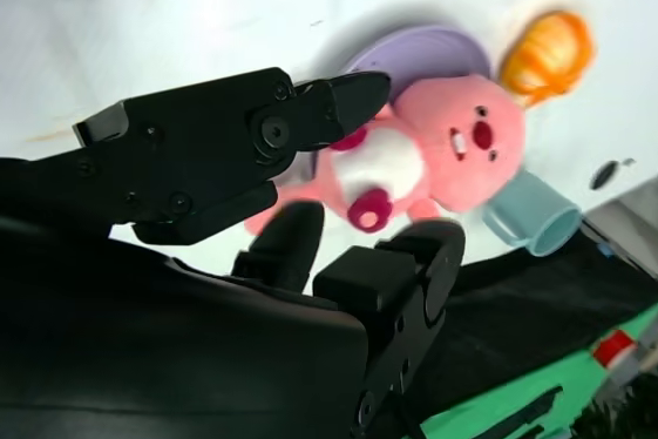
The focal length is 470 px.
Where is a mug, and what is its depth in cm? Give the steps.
Pixel: (528, 214)
Endpoints: (508, 244), (554, 189)
Size in the image = √((554 − 508)² + (244 − 189)²) = 72 px
Actual size ≈ 8.5 cm
Depth = focal length × actual size / size in the image = 470 × 8.5 / 72 = 55.5 cm
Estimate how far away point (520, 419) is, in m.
1.040
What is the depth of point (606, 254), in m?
1.055
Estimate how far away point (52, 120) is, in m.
0.278
